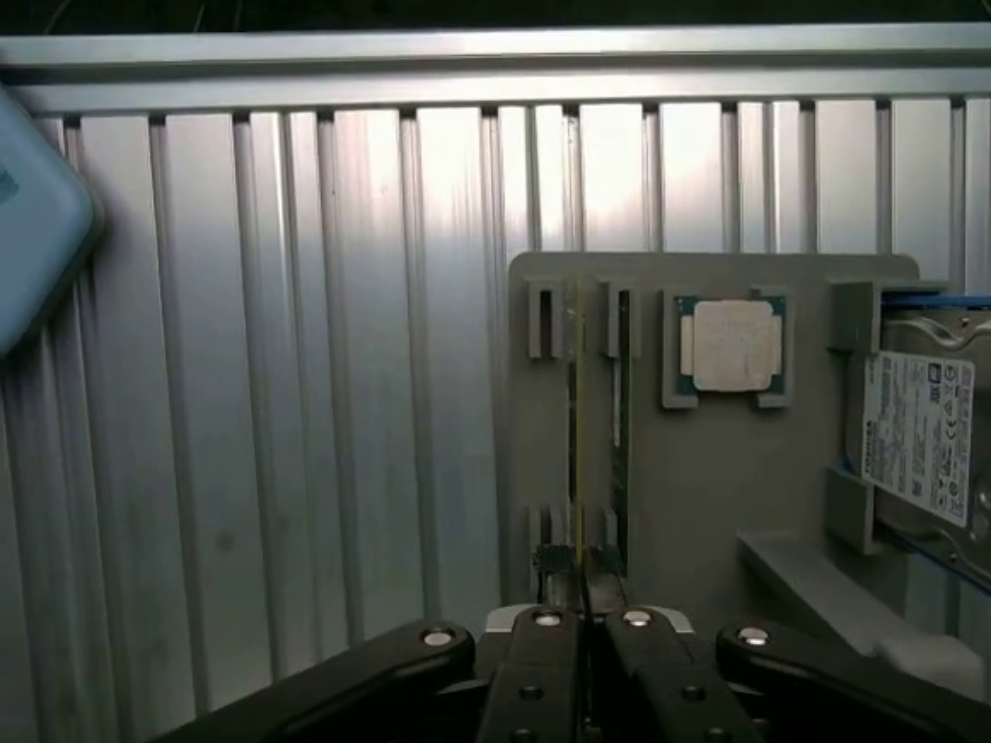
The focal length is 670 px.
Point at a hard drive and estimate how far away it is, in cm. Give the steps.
Location: (967, 409)
Endpoints: (969, 309), (969, 578)
Span in pixels = 578 - 309 = 269 px
Physical span: about 9.9 cm
Depth = focal length * physical span / span in pixels = 670 * 9.9 / 269 = 24.7 cm
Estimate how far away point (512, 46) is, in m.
0.324
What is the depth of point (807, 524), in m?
0.340
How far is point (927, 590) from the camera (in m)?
0.356
